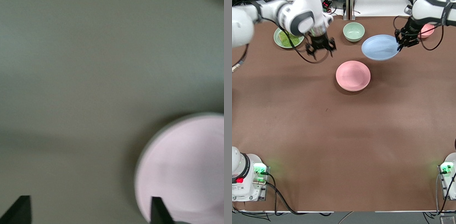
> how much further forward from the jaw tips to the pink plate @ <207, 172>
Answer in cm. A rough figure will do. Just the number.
16
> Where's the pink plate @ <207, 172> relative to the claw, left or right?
right
